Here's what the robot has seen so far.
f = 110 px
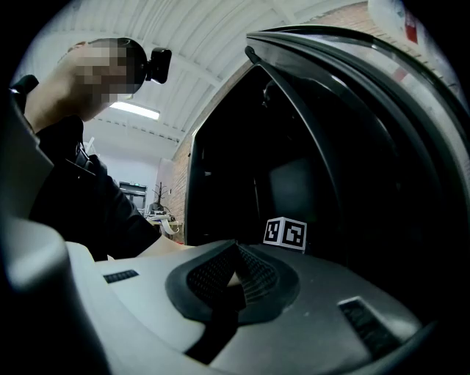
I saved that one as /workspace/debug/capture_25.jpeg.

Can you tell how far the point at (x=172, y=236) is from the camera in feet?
5.3 ft
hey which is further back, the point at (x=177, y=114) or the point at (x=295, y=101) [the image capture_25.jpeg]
the point at (x=177, y=114)
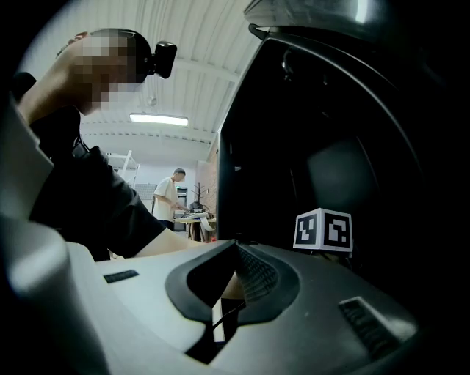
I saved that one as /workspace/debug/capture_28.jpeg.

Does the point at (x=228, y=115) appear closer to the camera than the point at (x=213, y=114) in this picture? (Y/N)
Y
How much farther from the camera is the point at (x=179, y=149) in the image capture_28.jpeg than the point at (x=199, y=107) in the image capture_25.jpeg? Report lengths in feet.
2.7 ft
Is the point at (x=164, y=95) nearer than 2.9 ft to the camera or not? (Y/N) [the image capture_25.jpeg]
N
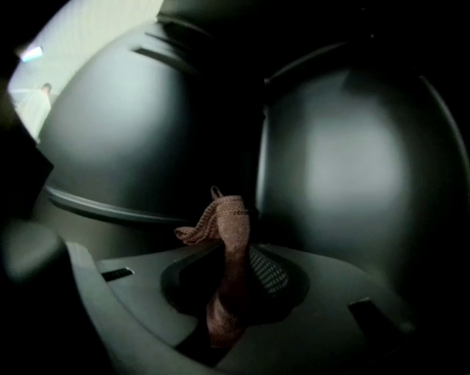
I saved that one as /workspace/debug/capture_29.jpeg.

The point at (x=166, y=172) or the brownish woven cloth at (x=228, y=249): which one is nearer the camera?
the brownish woven cloth at (x=228, y=249)
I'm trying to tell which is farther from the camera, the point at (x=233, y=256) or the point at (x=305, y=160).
the point at (x=305, y=160)
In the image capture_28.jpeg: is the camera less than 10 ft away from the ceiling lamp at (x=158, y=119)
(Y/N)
Y
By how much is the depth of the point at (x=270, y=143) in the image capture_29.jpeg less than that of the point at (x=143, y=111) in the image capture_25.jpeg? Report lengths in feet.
3.7 ft
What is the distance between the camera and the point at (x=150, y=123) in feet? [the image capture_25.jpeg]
6.3 ft
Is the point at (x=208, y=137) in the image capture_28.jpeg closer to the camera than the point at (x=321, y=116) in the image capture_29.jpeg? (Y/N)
N
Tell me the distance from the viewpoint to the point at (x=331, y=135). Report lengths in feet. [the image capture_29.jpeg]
0.3 ft
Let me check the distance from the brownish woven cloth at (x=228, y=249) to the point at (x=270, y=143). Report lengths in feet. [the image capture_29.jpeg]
0.5 ft
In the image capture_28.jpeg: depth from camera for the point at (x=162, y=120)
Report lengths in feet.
5.2 ft
